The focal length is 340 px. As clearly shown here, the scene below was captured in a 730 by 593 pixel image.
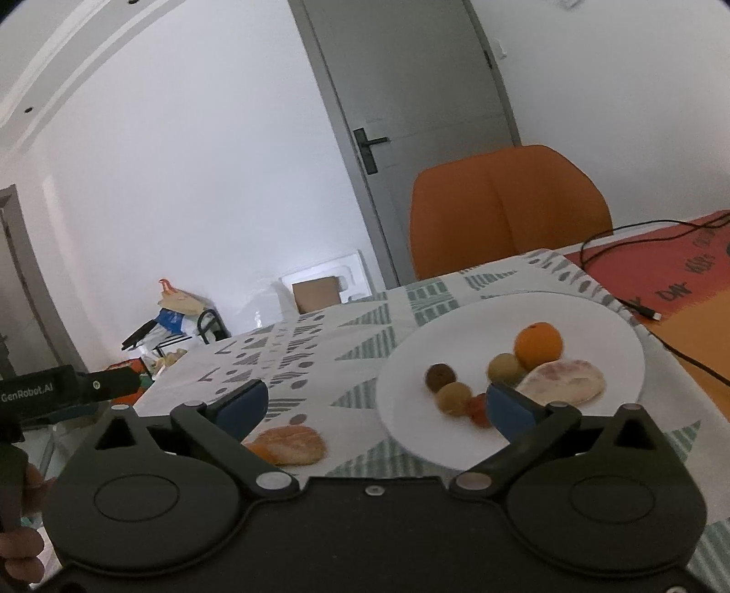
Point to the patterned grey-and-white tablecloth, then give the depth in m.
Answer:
[347, 338], 0.431 m

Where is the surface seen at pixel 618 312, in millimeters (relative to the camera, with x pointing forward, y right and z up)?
(263, 230, -9)

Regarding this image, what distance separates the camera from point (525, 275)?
0.432 meters

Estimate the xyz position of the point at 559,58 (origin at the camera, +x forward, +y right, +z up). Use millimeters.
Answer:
(831, 643, 856)

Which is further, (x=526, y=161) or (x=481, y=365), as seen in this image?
(x=526, y=161)

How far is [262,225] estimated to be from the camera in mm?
1723

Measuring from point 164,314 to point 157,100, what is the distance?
4.262 feet

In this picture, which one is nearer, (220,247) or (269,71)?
(269,71)

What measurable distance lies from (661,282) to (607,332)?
0.610ft

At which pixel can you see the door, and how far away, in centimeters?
(411, 91), 143.2 centimeters

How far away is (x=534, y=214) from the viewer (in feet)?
2.330

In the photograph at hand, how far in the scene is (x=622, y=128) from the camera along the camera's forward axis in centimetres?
70.7

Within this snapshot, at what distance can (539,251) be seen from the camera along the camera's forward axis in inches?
19.25

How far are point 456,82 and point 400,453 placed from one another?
1.715 metres

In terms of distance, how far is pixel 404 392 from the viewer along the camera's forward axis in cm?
26.5

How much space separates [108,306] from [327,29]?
7.568 feet

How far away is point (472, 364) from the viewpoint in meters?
0.292

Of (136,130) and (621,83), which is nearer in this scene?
(621,83)

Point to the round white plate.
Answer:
(511, 329)

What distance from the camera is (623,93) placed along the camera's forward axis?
0.619m
